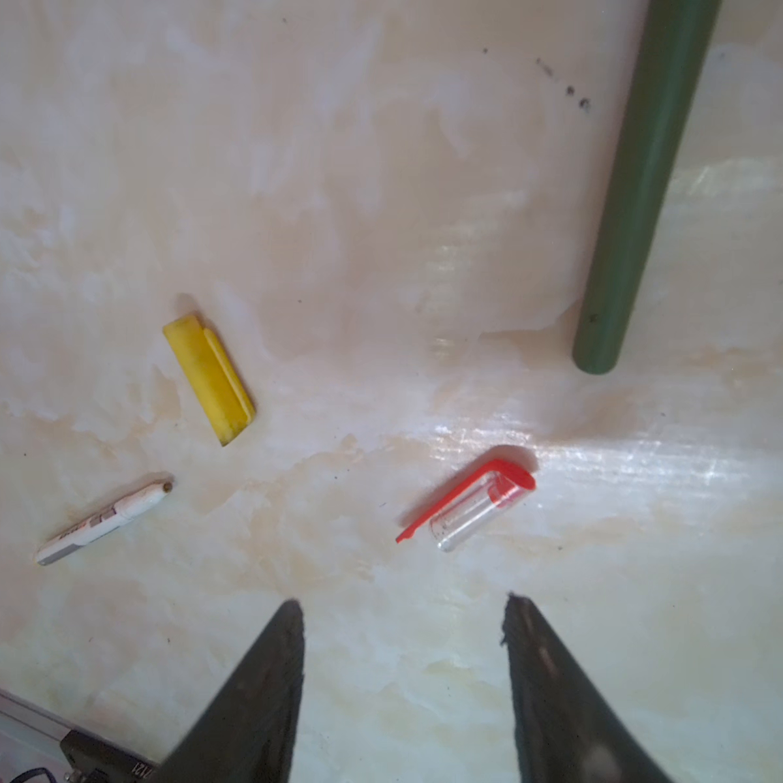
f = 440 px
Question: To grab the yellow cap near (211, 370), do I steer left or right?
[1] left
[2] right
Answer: 1

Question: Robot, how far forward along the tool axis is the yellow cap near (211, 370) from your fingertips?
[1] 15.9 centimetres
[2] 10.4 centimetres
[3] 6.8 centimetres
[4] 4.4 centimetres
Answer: 3

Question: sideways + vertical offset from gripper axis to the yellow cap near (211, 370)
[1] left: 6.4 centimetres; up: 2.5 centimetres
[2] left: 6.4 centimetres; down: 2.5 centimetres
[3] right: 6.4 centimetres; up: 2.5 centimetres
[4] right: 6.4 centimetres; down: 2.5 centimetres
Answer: 1

